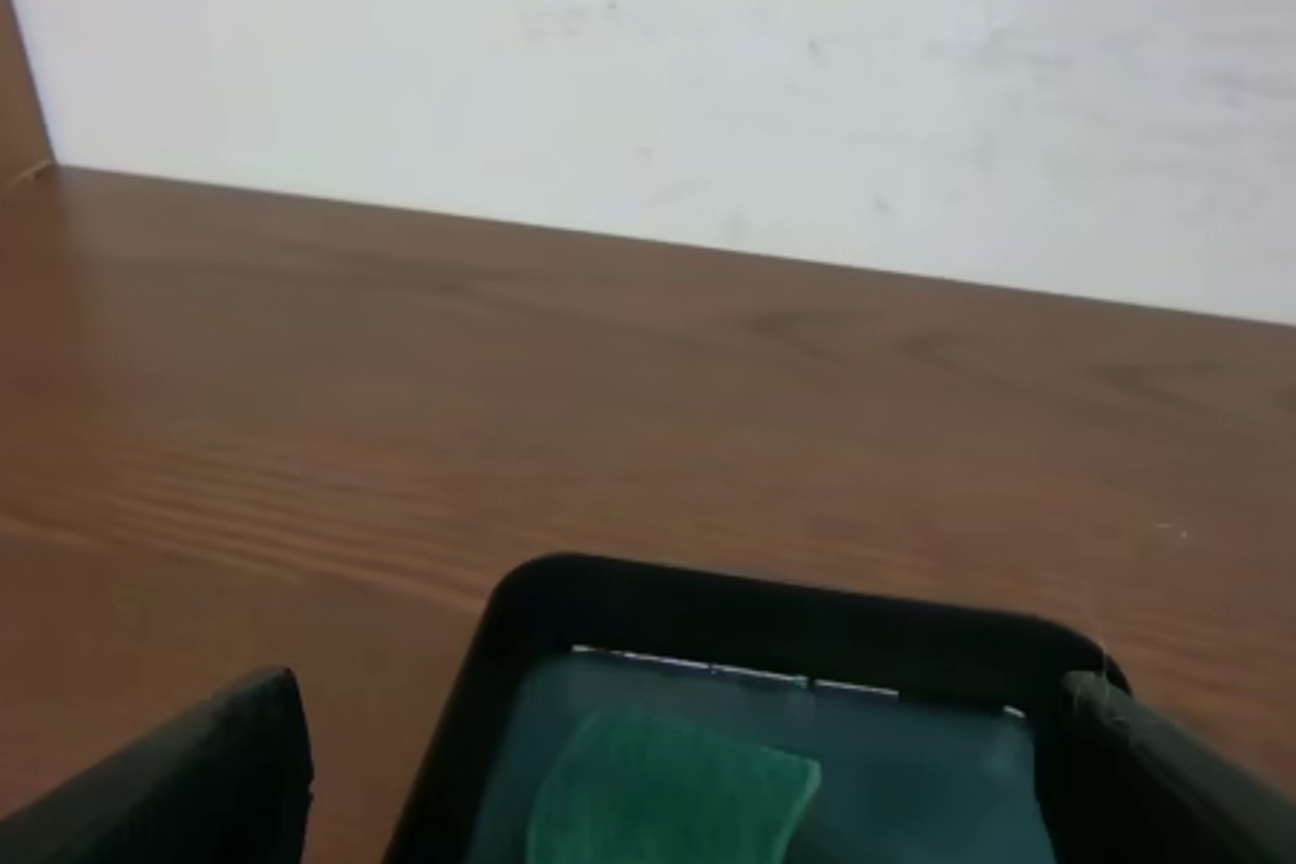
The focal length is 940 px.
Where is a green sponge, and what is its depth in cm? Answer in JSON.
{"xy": [672, 804], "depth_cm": 23.3}
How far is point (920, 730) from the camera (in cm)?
29.3
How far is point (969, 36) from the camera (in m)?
0.512
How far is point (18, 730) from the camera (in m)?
0.272
